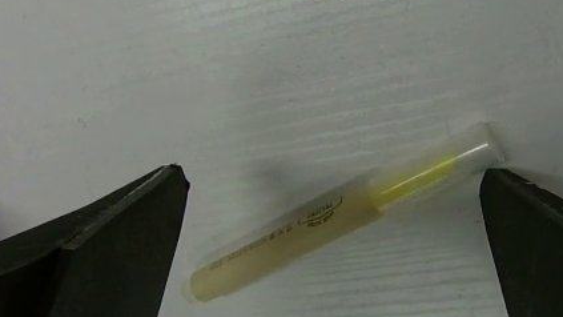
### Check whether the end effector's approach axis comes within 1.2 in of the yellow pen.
yes

